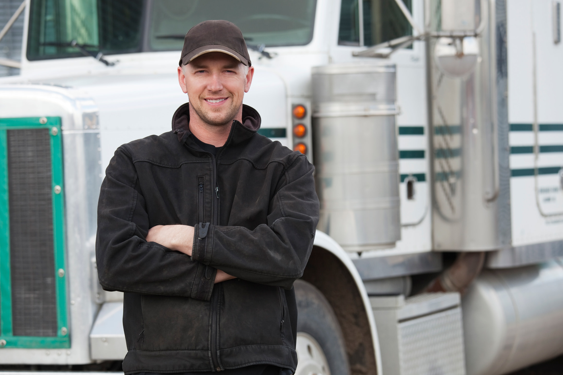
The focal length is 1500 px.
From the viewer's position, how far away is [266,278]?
388 centimetres

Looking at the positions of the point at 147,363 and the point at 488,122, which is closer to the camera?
the point at 147,363

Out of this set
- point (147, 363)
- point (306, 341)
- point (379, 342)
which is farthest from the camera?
point (379, 342)

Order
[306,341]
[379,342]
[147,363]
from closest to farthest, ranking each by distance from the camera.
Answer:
[147,363] < [306,341] < [379,342]

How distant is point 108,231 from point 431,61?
16.4 ft

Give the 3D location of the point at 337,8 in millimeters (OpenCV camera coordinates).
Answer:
(288, -924, 7761)

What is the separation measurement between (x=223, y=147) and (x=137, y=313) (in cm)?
51

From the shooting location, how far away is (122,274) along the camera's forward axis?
3853 millimetres

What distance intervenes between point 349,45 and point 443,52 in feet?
2.40

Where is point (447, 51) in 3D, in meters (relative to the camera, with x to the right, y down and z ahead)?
(0.81, -0.66, 7.33)

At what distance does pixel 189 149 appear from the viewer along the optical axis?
4.05 metres

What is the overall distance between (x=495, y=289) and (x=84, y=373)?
4254 mm

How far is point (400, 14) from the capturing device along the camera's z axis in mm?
8301

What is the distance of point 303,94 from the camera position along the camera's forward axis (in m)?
7.40

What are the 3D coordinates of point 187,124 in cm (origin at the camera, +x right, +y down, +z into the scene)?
(-27, -18, 426)

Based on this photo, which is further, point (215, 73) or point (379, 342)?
point (379, 342)

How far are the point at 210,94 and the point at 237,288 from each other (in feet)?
1.81

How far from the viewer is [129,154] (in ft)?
13.2

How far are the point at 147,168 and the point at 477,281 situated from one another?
5538mm

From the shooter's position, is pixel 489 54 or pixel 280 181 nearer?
pixel 280 181

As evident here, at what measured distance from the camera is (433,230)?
8.76 m

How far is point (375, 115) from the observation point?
717cm

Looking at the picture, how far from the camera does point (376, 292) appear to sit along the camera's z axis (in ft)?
27.8
